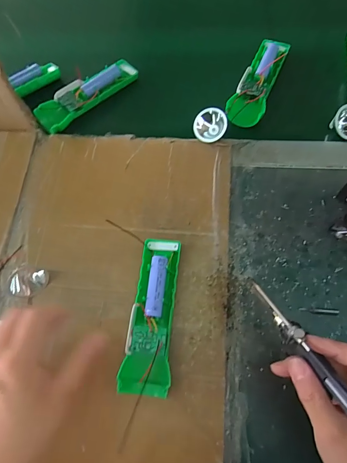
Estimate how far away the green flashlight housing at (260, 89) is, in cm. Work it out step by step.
Edges: (283, 42), (235, 125)
True size ~ 13.3 cm
Size in the image = sqrt((283 - 235)**2 + (125 - 42)**2) = 96 px
Focal length ~ 310 px
Depth = focal length * true size / size in the image = 310 * 13.3 / 96 = 42.9 cm
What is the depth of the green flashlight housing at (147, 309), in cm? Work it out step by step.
Edges: (154, 239), (143, 394)
True size ~ 16.5 cm
Size in the image = sqrt((154 - 143)**2 + (394 - 239)**2) = 155 px
Depth = focal length * true size / size in the image = 310 * 16.5 / 155 = 33.0 cm
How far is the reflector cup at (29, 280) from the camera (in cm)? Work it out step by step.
Edges: (8, 281), (49, 281)
True size ~ 4.7 cm
Size in the image = 49 - 8 = 41 px
Depth = focal length * true size / size in the image = 310 * 4.7 / 41 = 35.5 cm
